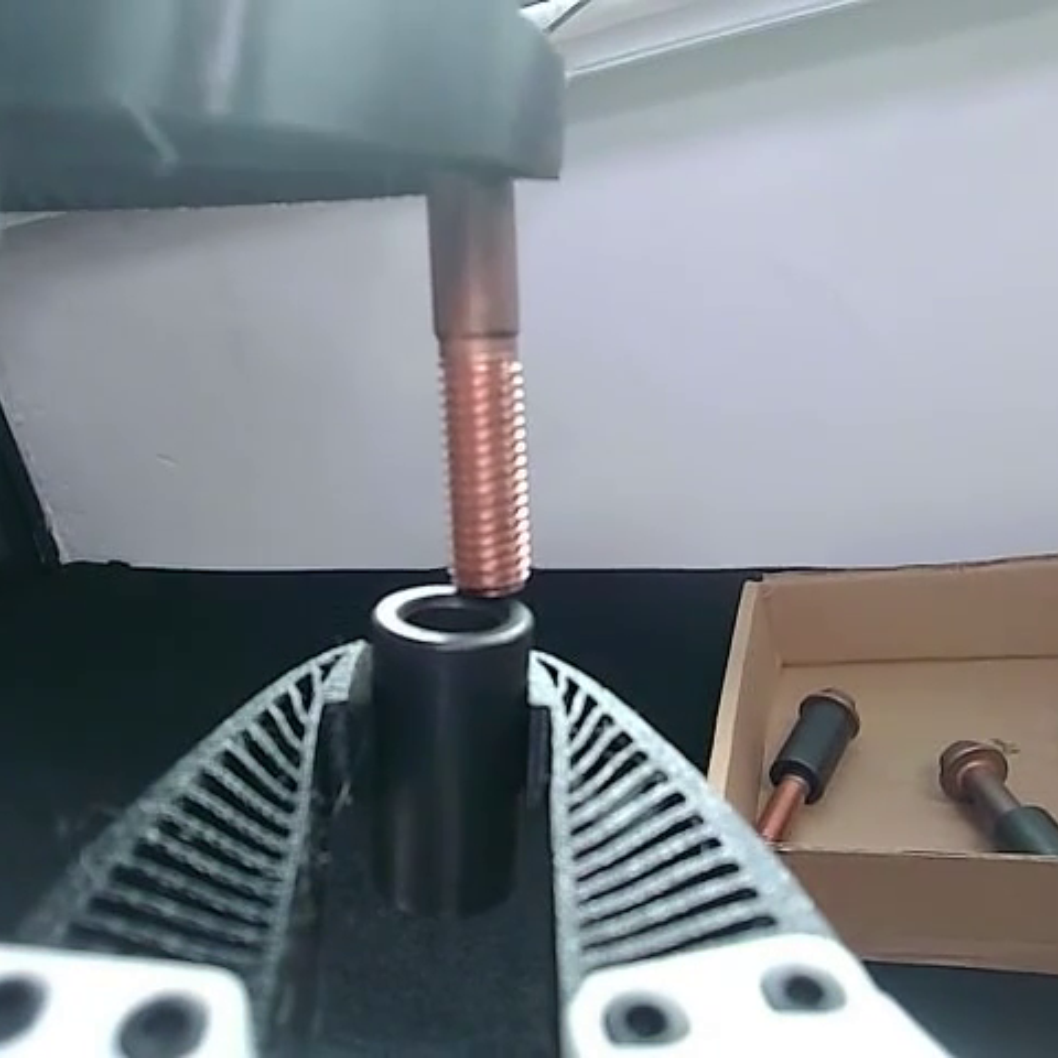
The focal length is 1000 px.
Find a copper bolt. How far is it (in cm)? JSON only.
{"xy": [470, 210], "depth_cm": 12.1}
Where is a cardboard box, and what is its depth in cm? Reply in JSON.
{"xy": [995, 651], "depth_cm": 37.3}
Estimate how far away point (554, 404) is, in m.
0.509
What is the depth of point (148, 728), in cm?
48.9
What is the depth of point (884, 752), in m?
0.343
